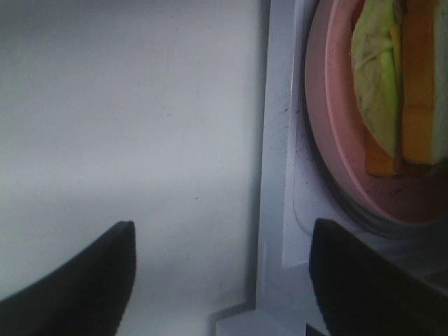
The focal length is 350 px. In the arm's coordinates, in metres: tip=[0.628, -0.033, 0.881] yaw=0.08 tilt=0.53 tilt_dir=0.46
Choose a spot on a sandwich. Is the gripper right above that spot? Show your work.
Sandwich: at (392, 76)
Spot straight below the gripper: (124, 171)
Offset right in the image ≈ 0.172 m
Offset up in the image ≈ 0.063 m
Image right, in the arm's axes = (cos(yaw), sin(yaw)) = (cos(0.08), sin(0.08)) = (0.997, 0.080)
Image up, in the arm's axes = (-sin(yaw), cos(yaw)) = (-0.080, 0.997)
Move = offset right · image right + offset up · image up = 0.172 · (0.997, 0.080) + 0.063 · (-0.080, 0.997) = (0.166, 0.077) m
Goal = tip + move = (0.628, -0.033) + (0.166, 0.077) = (0.794, 0.044) m
Distance to move = √(0.166² + 0.077²) = 0.183 m
Lined up (within 0.02 m)? 0.183 ≥ 0.02, so no
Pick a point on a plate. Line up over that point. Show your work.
Plate: at (329, 139)
Spot straight below the gripper: (124, 171)
Offset right in the image ≈ 0.106 m
Offset up in the image ≈ 0.024 m
Image right, in the arm's axes = (cos(yaw), sin(yaw)) = (cos(0.08), sin(0.08)) = (0.997, 0.080)
Image up, in the arm's axes = (-sin(yaw), cos(yaw)) = (-0.080, 0.997)
Move = offset right · image right + offset up · image up = 0.106 · (0.997, 0.080) + 0.024 · (-0.080, 0.997) = (0.104, 0.032) m
Goal = tip + move = (0.628, -0.033) + (0.104, 0.032) = (0.732, -0.001) m
Distance to move = √(0.104² + 0.032²) = 0.109 m
Lined up before moving (within 0.02 m)? 0.109 ≥ 0.02, so no
